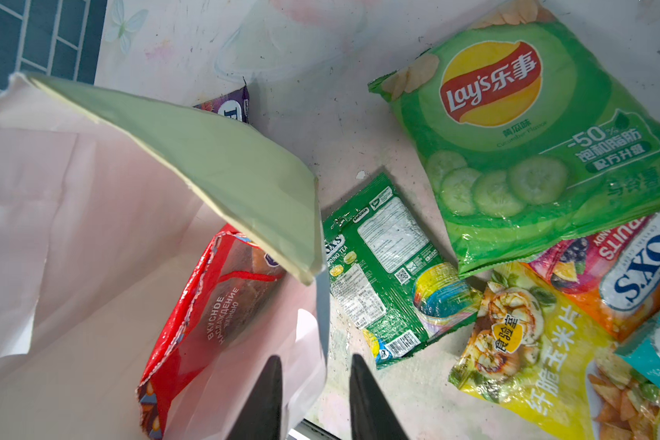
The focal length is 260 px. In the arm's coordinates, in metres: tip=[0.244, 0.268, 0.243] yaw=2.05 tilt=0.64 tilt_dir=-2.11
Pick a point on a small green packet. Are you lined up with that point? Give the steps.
Small green packet: pixel (398, 290)
Where the gripper would land if it went straight down: (378, 280)
Error right in the picture ~ 0.021 m
Error up in the picture ~ -0.007 m
Picture right, in the arm's axes = (cos(yaw), sin(yaw)) = (cos(2.05), sin(2.05)) = (-0.461, 0.887)
Picture up, in the arm's axes = (-sin(yaw), cos(yaw)) = (-0.887, -0.461)
Move = error right * picture right + error up * picture up = 0.021 * (-0.461, 0.887) + (-0.007) * (-0.887, -0.461) = (-0.003, 0.022) m
Target = tip + move = (0.244, 0.268) + (-0.003, 0.022) = (0.241, 0.290) m
Distance to move = sqrt((-0.003)**2 + 0.022**2) = 0.022 m
Lined up (within 0.02 m)? 0.022 >= 0.02, so no
